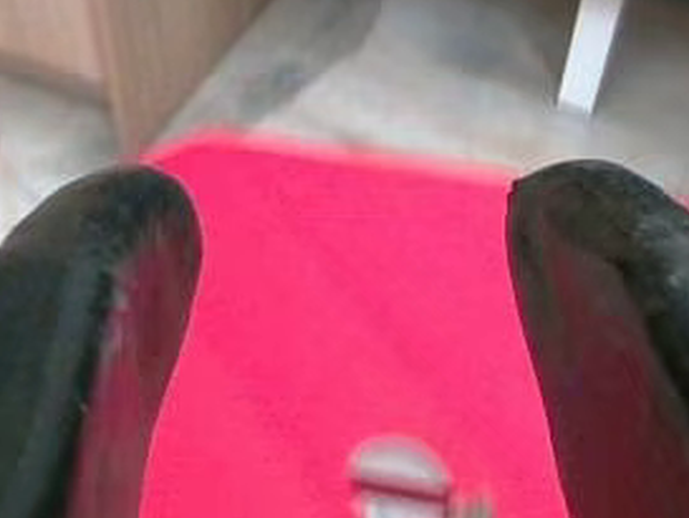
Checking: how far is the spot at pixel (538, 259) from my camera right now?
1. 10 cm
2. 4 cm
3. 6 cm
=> 1
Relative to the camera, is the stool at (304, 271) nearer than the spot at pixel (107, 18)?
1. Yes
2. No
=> 1
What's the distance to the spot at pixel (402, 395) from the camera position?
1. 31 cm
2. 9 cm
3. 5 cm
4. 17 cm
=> 1
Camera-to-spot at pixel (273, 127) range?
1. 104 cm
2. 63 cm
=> 1
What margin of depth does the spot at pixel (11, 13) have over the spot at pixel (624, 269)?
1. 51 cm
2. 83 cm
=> 2
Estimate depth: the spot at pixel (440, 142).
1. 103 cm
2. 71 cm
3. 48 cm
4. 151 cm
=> 1
